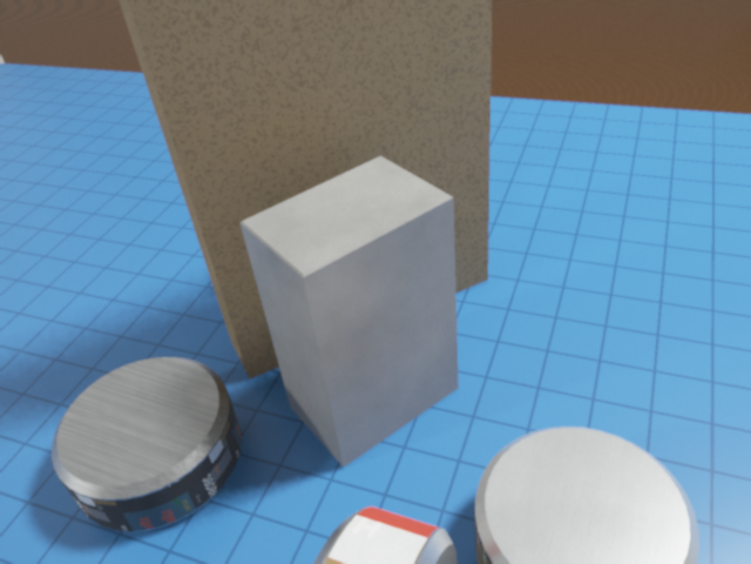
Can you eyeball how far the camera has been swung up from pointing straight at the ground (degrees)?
50°.
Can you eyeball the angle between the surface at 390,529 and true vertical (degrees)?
56°.
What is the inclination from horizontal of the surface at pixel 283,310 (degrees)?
90°.
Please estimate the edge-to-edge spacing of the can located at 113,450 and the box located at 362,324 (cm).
2.8 cm.
